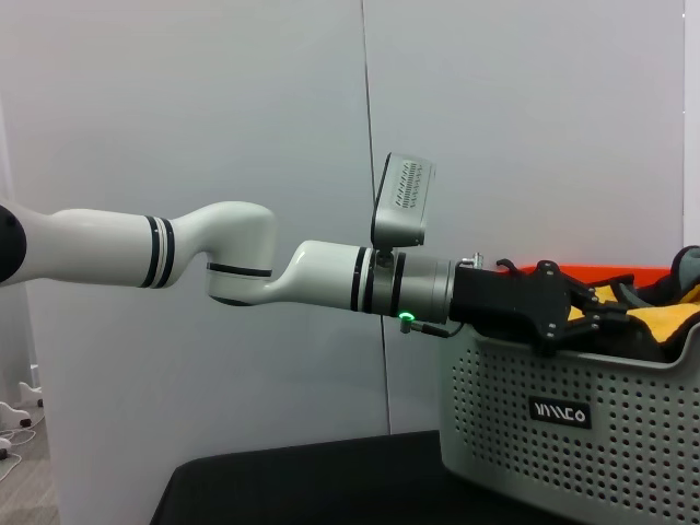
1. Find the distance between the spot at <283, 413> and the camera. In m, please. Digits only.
0.83
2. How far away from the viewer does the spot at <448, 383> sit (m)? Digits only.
0.67
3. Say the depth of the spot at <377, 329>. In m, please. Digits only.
0.84
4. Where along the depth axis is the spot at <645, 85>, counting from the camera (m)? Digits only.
0.83
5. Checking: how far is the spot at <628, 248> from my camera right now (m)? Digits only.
0.86
